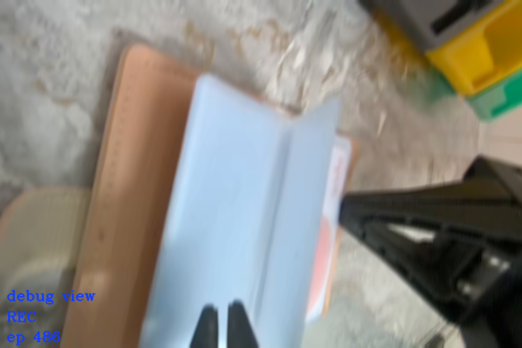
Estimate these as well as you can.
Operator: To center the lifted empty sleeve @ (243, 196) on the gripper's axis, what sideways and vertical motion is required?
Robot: right 0.8 cm, up 1.7 cm
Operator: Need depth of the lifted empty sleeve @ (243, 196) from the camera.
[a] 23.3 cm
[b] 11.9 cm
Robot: b
